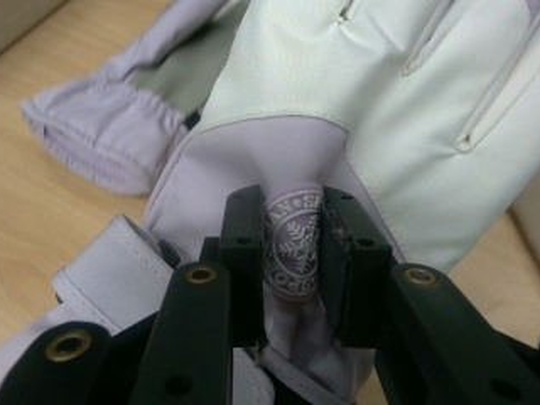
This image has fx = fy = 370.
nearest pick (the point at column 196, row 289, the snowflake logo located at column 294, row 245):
The point at column 196, row 289
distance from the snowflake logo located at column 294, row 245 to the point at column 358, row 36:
5.8 cm
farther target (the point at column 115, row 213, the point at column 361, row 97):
The point at column 115, row 213
